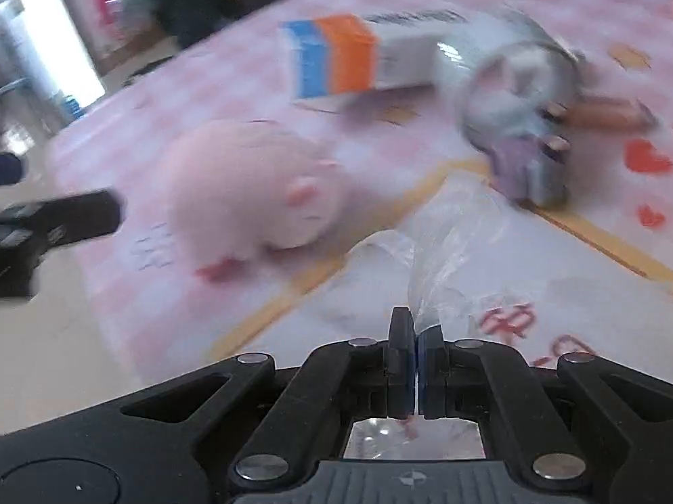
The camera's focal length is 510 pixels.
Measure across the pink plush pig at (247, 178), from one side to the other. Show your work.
Real span: about 7.7 cm
Opposite edges: (223, 120), (276, 247)
Span in pixels = sqrt((276 - 223)^2 + (247 - 120)^2) = 138 px
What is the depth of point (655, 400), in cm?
7.2
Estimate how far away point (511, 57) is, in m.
0.273
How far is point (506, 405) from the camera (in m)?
0.071
